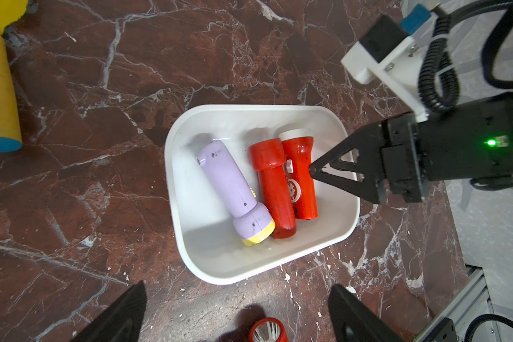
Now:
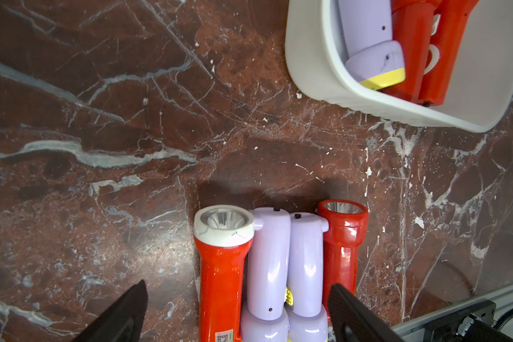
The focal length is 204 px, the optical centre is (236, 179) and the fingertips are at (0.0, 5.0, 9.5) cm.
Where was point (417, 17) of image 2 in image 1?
[272, 178]
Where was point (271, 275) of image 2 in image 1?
out of view
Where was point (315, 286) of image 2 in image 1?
out of view
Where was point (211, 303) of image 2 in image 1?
out of view
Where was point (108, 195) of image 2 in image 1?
out of view
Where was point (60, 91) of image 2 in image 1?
out of view
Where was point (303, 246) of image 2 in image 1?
out of view
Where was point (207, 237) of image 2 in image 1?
out of view
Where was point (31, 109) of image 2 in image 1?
out of view
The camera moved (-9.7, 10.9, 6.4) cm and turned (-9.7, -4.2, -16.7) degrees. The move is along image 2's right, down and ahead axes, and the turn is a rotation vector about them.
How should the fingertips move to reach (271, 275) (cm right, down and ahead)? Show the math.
Same point in image 1: out of view, so can't triangulate
Depth by eye ≈ 17.3 cm
Right of the camera ≈ 2.9 cm
Down from the camera ≈ 7.6 cm
Offset = (right, down, depth) - fingertips = (2.9, 7.6, 17.3) - (0.0, 5.0, 9.5) = (2.9, 2.6, 7.8) cm
Between the fingers? no
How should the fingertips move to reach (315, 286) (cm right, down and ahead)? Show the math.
Same point in image 1: out of view, so can't triangulate
Depth by eye ≈ 19.1 cm
Right of the camera ≈ 7.4 cm
Down from the camera ≈ 9.4 cm
Offset = (right, down, depth) - fingertips = (7.4, 9.4, 19.1) - (0.0, 5.0, 9.5) = (7.4, 4.4, 9.6) cm
Between the fingers? no
